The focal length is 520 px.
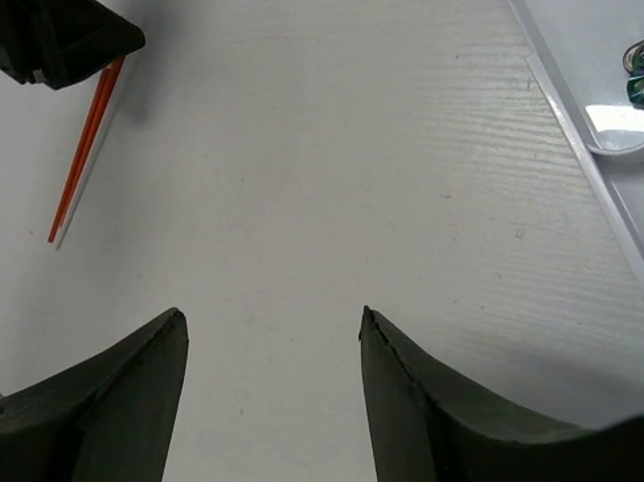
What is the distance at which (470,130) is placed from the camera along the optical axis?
25.6cm

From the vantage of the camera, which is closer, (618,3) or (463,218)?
(618,3)

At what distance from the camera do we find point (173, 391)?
131 millimetres

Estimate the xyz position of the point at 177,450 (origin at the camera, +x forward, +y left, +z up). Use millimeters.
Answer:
(395, 113, -165)

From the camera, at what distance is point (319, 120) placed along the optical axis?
0.309 metres

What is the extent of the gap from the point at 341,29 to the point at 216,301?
0.196 metres

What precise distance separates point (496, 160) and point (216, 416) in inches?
10.13

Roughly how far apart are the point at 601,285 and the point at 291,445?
0.205m

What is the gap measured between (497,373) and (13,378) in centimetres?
55.5

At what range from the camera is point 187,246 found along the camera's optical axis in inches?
15.01

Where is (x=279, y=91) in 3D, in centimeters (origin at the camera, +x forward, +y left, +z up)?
(32.6, 2.7, 9.3)

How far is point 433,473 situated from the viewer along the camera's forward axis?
2.86 inches

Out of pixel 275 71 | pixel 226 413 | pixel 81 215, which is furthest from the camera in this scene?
pixel 81 215

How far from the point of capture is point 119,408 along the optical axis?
0.089 metres

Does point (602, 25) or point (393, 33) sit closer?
point (602, 25)

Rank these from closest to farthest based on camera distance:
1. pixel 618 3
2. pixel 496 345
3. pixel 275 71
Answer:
1. pixel 618 3
2. pixel 496 345
3. pixel 275 71

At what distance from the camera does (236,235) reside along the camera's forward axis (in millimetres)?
351

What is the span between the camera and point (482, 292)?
0.253 m

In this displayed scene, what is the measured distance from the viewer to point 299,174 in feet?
1.044

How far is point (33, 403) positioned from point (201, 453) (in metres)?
0.333

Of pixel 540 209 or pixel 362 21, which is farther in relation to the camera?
pixel 362 21

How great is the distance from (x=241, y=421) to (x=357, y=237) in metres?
0.159

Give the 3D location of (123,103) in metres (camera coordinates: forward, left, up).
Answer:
(0.425, 0.165, 0.114)
